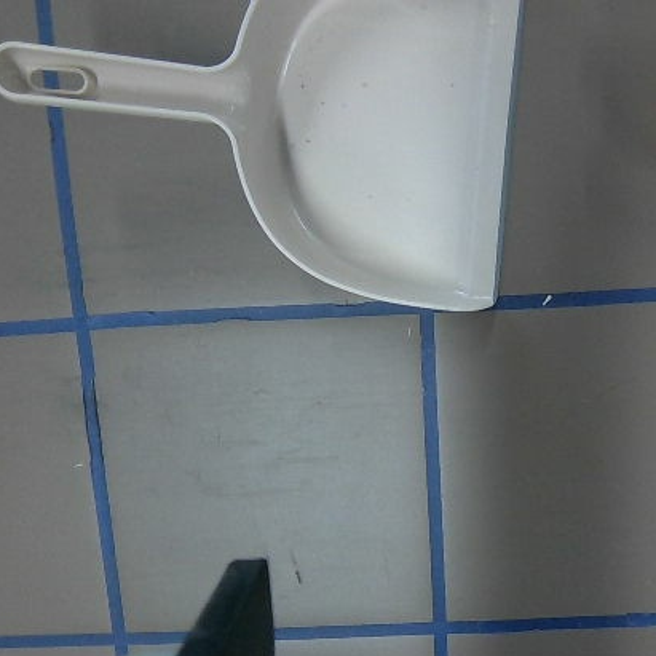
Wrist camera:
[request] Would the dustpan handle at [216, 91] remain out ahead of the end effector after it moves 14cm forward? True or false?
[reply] True.
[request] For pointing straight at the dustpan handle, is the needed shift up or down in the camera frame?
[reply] up
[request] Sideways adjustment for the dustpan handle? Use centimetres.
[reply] left by 14.7
